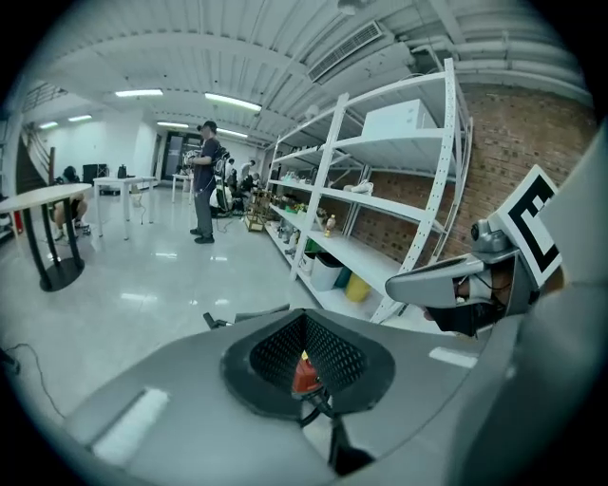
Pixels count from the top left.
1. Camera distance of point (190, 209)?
approx. 2.883 m
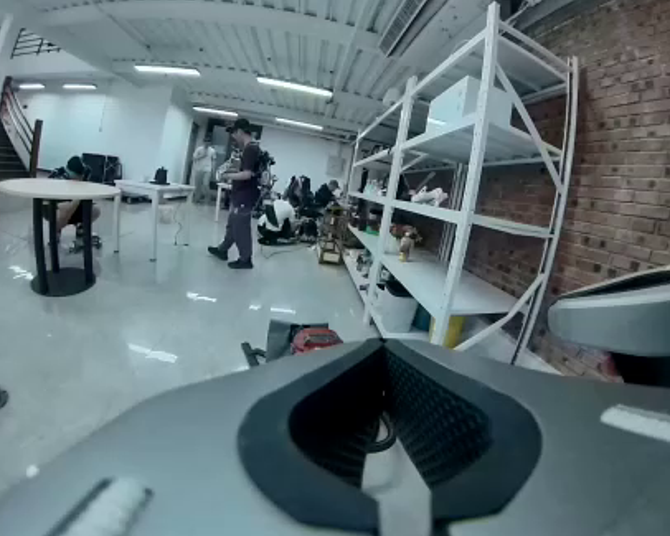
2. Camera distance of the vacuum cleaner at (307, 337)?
approx. 0.992 m
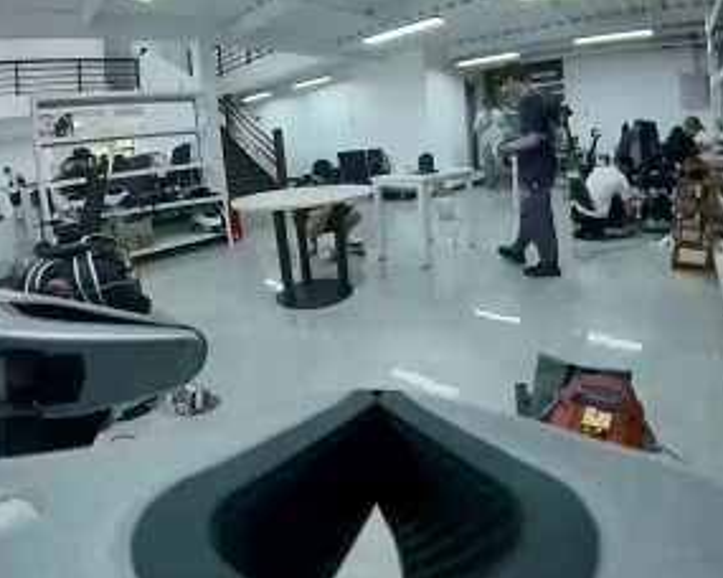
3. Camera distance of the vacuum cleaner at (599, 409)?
approx. 0.790 m
